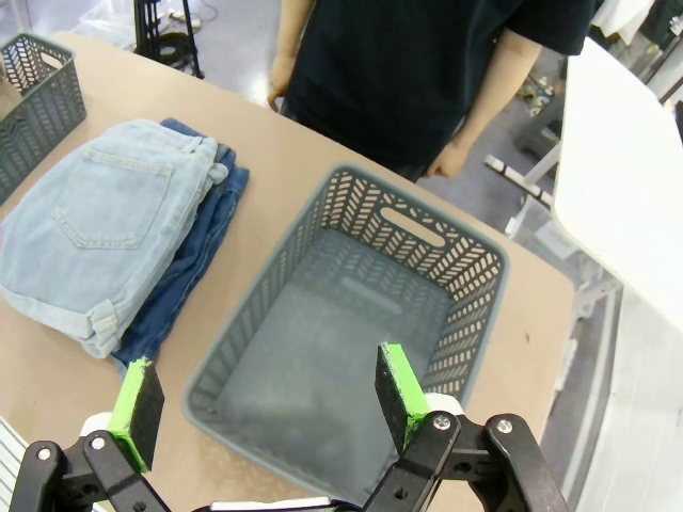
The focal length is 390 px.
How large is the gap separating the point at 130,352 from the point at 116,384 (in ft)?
0.19

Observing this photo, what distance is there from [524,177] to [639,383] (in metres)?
1.05

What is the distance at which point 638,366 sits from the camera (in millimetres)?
1205

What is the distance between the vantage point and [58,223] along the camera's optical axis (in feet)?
1.15

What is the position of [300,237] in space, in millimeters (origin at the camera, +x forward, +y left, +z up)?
(414, 45, 28)

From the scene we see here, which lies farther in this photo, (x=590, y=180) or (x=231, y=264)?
(x=590, y=180)

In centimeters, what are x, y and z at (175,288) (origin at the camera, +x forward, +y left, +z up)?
(40.7, 18.9, -2.9)

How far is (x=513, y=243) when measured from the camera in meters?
0.56

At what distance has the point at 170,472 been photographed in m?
0.36

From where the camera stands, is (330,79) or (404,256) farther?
(330,79)

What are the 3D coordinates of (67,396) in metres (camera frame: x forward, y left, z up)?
(0.368, 0.339, -0.164)

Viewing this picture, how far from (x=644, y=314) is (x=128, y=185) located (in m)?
1.83

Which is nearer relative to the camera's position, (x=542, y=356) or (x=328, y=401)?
(x=328, y=401)

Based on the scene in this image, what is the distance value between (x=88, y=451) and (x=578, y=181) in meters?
0.83

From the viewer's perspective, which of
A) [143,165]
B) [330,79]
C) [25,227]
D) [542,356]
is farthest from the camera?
[330,79]

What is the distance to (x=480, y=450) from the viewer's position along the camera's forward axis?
8.2 centimetres

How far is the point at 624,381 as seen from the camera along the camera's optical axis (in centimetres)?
124.6

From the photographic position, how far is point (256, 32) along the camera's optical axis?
6.058 feet

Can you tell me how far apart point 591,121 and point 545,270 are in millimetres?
523

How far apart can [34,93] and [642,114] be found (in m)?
1.52

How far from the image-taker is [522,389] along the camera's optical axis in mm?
473

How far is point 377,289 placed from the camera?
0.49 m

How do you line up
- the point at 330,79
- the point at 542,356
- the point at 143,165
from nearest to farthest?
the point at 143,165
the point at 542,356
the point at 330,79
